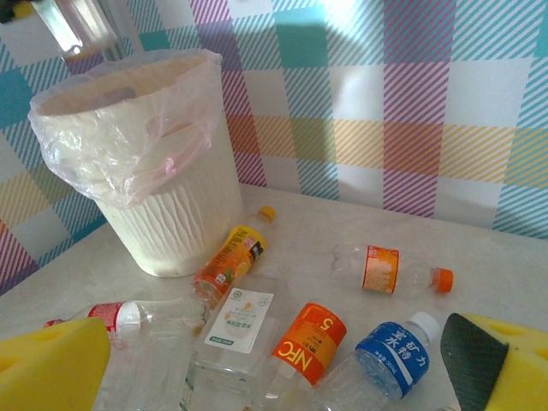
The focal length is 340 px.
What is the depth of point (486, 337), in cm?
7.4
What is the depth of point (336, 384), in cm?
33.7
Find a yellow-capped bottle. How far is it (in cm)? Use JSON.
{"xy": [229, 258], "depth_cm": 49.9}
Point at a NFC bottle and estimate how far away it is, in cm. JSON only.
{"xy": [310, 342], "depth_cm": 36.0}
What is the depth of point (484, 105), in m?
0.448
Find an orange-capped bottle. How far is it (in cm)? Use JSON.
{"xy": [381, 268], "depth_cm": 43.9}
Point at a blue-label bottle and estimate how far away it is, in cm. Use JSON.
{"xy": [396, 356], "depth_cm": 32.8}
